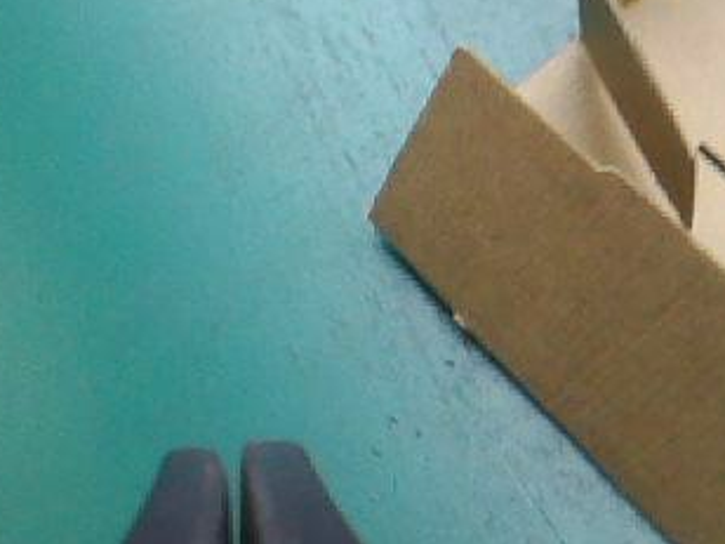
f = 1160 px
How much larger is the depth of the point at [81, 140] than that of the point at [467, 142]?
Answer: roughly 10.1 centimetres
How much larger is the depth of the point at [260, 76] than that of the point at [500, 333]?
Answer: roughly 6.4 centimetres
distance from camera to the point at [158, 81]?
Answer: roughly 48.1 centimetres
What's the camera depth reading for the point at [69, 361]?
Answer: roughly 45.0 centimetres
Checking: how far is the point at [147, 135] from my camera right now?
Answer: roughly 47.4 centimetres
